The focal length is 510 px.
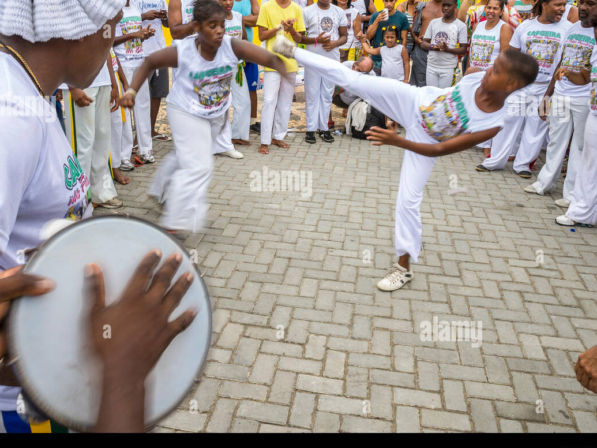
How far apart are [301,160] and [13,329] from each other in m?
6.81

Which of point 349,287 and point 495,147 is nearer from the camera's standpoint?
point 349,287

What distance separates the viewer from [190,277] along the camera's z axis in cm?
104

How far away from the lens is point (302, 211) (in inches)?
229

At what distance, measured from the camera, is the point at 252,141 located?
27.8ft

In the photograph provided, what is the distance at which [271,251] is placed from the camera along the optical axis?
4.87m

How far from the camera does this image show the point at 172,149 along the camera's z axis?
768 centimetres

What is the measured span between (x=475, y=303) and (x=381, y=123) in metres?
5.05

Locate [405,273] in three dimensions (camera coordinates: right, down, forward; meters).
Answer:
(0.91, 0.43, 4.39)

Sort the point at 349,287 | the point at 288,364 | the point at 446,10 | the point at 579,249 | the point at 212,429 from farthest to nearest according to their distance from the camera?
the point at 446,10
the point at 579,249
the point at 349,287
the point at 288,364
the point at 212,429

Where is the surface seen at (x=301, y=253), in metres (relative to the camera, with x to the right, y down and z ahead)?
(0.03, 0.28, 4.87)

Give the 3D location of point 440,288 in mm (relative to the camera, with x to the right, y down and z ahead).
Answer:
(1212, 551, 4372)

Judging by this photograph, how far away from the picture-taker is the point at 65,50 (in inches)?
50.1

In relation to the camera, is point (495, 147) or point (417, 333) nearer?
point (417, 333)

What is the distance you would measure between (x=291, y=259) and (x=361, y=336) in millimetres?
1258

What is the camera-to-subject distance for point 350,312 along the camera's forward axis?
4.00 m

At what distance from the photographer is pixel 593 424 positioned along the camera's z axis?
3.01 m

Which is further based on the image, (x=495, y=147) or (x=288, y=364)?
(x=495, y=147)

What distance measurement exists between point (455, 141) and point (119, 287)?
336 cm

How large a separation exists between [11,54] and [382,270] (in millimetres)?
3828

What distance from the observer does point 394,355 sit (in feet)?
11.6

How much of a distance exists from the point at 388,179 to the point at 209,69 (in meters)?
3.13

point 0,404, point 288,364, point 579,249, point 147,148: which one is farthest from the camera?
point 147,148
